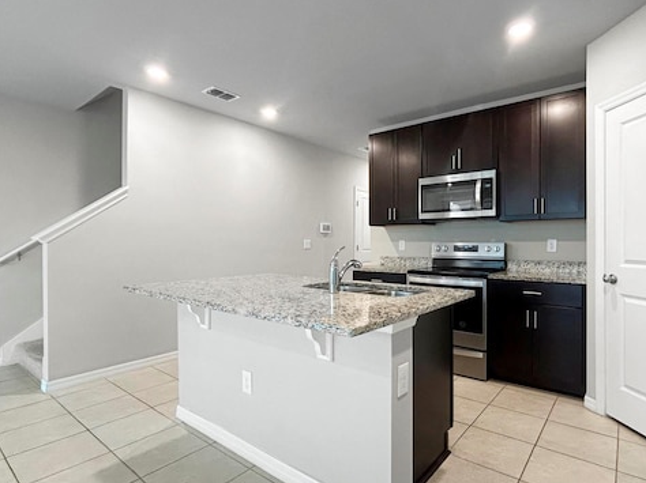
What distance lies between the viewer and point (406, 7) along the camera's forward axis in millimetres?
2200

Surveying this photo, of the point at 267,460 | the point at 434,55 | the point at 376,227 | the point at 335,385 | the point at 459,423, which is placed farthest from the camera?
the point at 376,227

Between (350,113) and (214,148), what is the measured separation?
59.8 inches

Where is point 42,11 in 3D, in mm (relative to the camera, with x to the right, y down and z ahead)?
(-1648, -1364, 2438)

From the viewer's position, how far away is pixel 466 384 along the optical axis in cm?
302

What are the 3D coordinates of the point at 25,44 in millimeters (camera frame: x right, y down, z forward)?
(-2049, -1366, 2850)

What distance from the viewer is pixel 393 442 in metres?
1.43

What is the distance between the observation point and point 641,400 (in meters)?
2.04

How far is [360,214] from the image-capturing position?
618 cm

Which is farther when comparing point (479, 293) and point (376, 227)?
point (376, 227)

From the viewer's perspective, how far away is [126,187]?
3.55m

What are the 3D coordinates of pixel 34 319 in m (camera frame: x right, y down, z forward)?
(-2.89, 0.80, 4.02)

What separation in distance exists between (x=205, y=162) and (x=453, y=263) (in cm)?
284

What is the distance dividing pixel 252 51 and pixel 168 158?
1.52 meters

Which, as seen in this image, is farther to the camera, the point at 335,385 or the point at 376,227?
the point at 376,227

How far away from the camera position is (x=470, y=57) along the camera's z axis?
2.76 m

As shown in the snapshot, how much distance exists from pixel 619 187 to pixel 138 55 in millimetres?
3444

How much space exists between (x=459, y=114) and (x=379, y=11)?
1744 mm

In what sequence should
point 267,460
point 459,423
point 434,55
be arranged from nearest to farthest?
point 267,460 < point 459,423 < point 434,55

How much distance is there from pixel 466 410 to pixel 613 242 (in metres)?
1.49

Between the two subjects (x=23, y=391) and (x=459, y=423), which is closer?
(x=459, y=423)

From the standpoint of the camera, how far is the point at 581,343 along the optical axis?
257cm

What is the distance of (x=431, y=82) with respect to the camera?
126 inches
